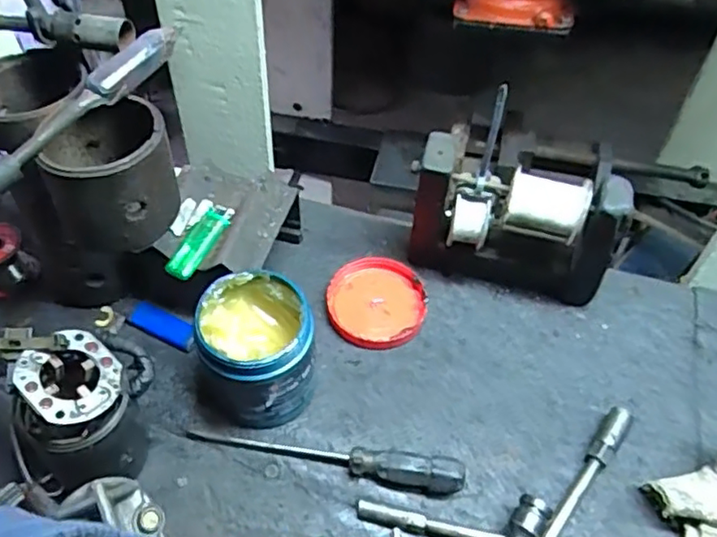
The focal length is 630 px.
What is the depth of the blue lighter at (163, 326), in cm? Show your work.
Endpoints: (131, 310), (192, 340)
Actual span ~ 6.3 cm
Apparent span = sqrt((192 - 131)**2 + (340 - 310)**2) = 68 px
Distance from the camera = focal length * actual span / apparent span = 630 * 6.3 / 68 = 58.4 cm
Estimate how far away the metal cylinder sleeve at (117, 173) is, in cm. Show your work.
Endpoints: (89, 112), (147, 248)
Actual span ~ 10.6 cm
Apparent span = sqrt((147 - 89)**2 + (248 - 112)**2) = 148 px
Distance from the camera = focal length * actual span / apparent span = 630 * 10.6 / 148 = 45.1 cm
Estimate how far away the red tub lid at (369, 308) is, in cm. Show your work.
Endpoints: (325, 301), (426, 301)
Actual span ~ 9.4 cm
Apparent span = 426 - 325 = 101 px
Distance from the camera = focal length * actual span / apparent span = 630 * 9.4 / 101 = 58.6 cm
